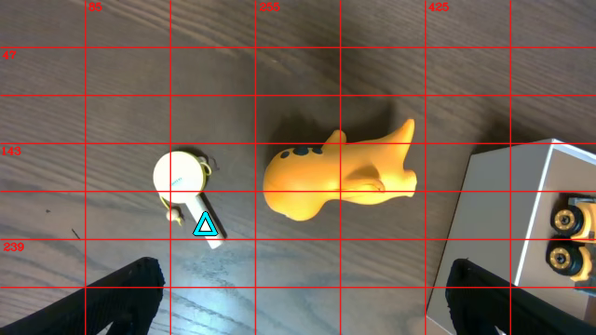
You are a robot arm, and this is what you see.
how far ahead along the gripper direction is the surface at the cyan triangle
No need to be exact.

17 centimeters

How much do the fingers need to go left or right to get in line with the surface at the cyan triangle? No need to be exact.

9 centimeters left

